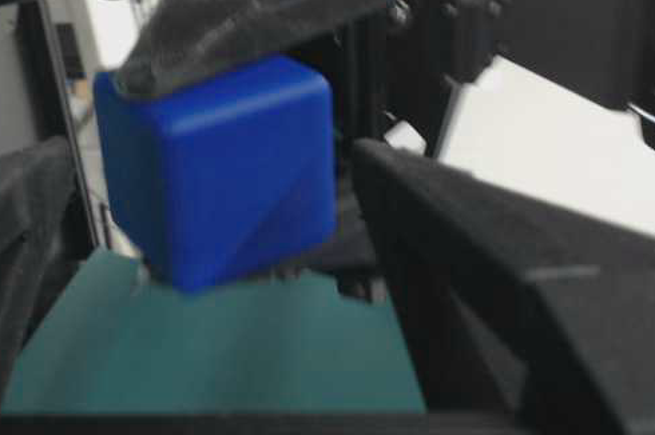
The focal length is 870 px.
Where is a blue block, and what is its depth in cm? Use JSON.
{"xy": [219, 167], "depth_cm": 16.7}
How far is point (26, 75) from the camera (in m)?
0.74
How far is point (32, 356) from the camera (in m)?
0.71
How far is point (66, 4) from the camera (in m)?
0.90
